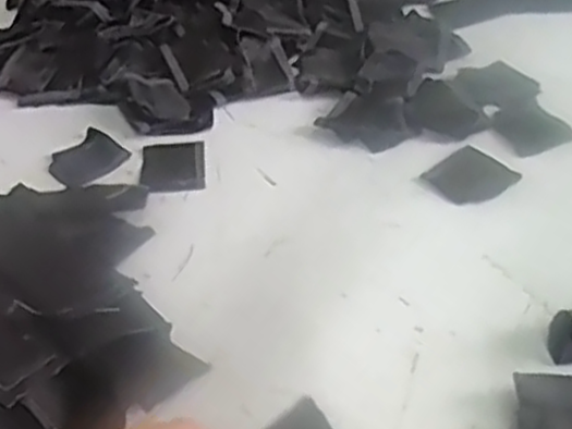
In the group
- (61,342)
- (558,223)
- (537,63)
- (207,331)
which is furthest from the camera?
(537,63)

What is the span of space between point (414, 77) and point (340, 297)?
9.11 inches

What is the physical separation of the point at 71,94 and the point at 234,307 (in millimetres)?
275

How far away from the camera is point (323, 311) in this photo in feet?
1.62

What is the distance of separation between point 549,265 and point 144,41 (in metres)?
0.38

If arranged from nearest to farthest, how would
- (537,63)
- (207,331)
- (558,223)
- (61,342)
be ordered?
(61,342) → (207,331) → (558,223) → (537,63)

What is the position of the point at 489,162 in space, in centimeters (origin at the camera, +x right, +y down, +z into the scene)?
(14.8, -3.8, 58.9)

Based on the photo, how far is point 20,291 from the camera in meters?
0.47

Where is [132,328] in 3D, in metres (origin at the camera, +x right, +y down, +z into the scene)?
(-0.088, 0.065, 0.459)

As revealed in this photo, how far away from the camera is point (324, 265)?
1.718 ft

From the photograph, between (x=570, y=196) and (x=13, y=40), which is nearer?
(x=570, y=196)

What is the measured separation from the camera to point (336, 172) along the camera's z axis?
0.59 m

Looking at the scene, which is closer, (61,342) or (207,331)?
(61,342)

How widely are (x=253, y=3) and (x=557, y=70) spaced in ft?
0.88

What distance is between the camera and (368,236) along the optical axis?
0.54m

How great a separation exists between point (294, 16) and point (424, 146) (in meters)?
0.21

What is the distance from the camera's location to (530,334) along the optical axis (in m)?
0.47

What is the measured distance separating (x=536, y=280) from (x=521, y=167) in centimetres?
10.9

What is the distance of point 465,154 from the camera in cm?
59.7

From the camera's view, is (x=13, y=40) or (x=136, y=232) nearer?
(x=136, y=232)

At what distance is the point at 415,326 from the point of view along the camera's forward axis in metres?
0.48

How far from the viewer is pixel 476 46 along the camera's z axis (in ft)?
2.27

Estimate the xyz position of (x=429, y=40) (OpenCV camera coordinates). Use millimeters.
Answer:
(123, -148, 692)
